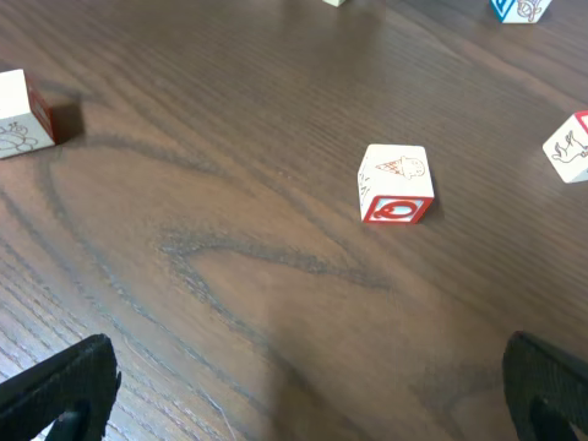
Before grasping the block at [4, 110], what lateral and vertical alignment move is needed in cm?
left: 14.6 cm, up: 4.0 cm
How much more must the gripper move forward for its fingers to be level with the block at [4, 110] in cm?
12.2 cm
